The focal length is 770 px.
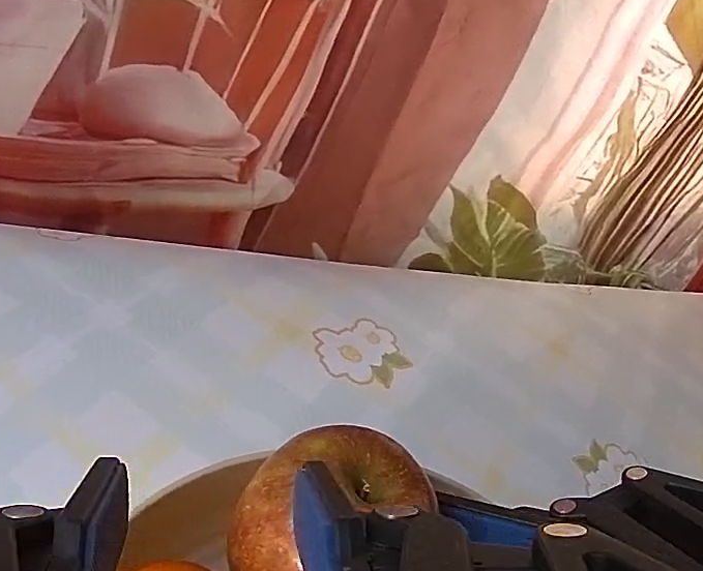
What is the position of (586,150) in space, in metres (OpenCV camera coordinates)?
(0.169, -0.094, 0.527)

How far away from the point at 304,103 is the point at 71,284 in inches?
7.25

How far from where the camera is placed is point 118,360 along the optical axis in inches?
11.06

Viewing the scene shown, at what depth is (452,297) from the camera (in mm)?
400

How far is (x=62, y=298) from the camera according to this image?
0.957 feet

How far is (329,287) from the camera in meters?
0.366

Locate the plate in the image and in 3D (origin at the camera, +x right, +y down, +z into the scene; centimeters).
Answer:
[182, 506], at (-4.9, 6.6, 22.1)

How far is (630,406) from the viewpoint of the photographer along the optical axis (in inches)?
15.42

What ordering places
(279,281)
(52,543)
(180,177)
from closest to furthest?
(52,543) < (279,281) < (180,177)

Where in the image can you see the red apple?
[348,464]

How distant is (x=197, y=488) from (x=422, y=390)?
136 mm

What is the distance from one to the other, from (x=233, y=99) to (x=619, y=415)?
0.863 ft

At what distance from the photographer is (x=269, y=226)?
0.487 m

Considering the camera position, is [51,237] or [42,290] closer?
[42,290]

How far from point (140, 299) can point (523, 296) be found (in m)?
0.219

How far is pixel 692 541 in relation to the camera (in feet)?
0.646

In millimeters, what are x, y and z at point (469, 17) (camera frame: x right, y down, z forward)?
(71, -151, 420)

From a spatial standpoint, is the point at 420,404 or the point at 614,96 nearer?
the point at 420,404

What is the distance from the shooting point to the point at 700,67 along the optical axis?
0.492 meters
